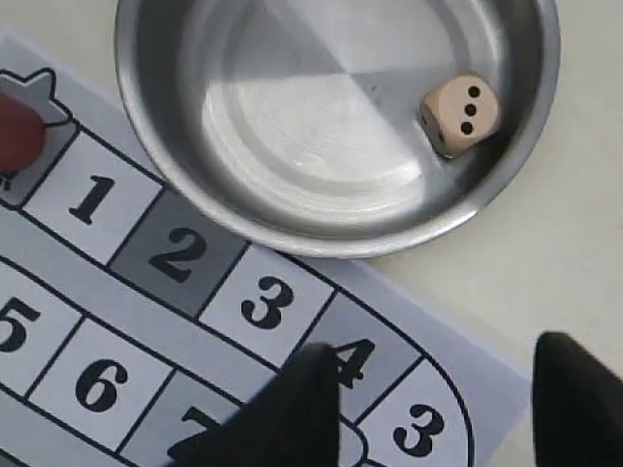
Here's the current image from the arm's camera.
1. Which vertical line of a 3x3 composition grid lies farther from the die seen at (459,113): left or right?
left
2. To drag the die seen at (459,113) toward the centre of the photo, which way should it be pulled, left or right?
left
